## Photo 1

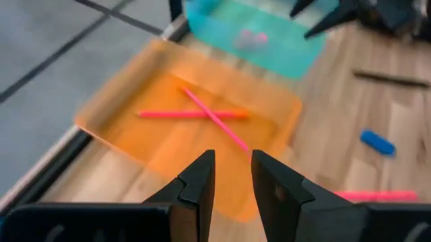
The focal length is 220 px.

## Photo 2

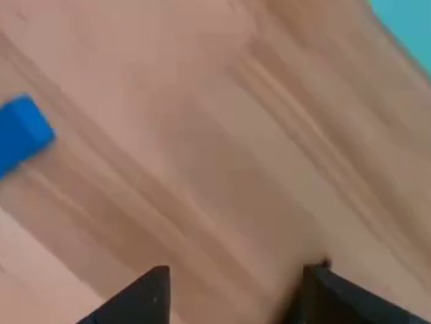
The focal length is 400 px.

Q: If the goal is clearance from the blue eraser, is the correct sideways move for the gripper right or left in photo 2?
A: Right.
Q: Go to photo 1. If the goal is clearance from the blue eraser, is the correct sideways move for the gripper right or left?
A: Left.
